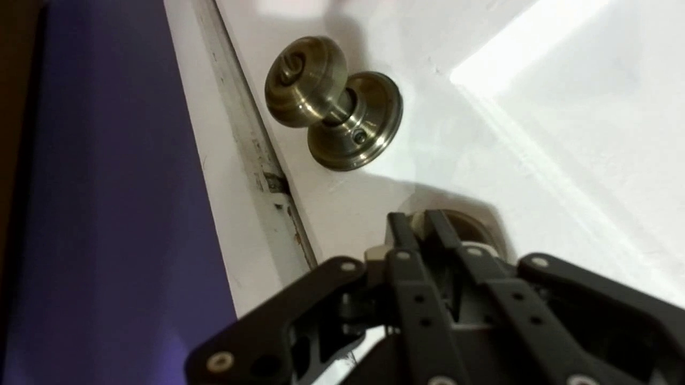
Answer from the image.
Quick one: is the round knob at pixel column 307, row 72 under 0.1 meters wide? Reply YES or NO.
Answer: YES.
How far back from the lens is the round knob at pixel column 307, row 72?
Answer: Roughly 20 centimeters.
